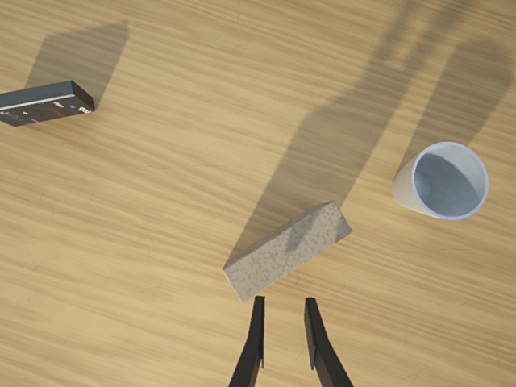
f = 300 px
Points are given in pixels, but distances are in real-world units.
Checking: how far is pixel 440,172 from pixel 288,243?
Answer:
13.6 centimetres
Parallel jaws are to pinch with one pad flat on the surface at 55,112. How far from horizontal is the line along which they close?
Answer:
0 degrees
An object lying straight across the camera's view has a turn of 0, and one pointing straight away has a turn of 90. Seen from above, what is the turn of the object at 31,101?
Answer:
13 degrees
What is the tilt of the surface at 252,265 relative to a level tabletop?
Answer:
0 degrees
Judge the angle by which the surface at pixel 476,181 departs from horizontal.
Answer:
81 degrees
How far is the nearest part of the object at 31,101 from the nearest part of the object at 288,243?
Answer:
15.4 centimetres
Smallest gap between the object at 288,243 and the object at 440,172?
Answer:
4.9 centimetres
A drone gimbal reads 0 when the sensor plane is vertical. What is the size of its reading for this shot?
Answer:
83 degrees
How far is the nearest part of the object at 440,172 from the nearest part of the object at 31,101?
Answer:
23.1 centimetres
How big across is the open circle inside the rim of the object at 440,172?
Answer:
4.7 centimetres
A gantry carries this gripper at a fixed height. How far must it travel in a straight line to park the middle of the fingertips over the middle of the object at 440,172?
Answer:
13.1 centimetres
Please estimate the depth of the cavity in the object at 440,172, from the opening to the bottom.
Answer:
4.4 centimetres
